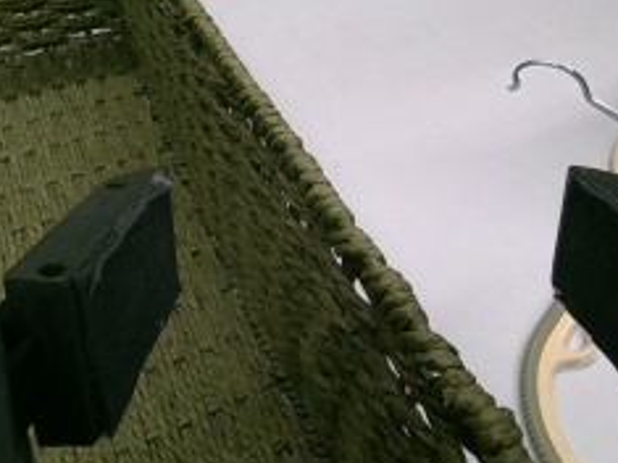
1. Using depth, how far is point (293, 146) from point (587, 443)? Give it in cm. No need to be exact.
17 cm
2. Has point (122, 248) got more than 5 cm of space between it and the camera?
Yes
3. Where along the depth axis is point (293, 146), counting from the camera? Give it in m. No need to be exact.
0.14 m
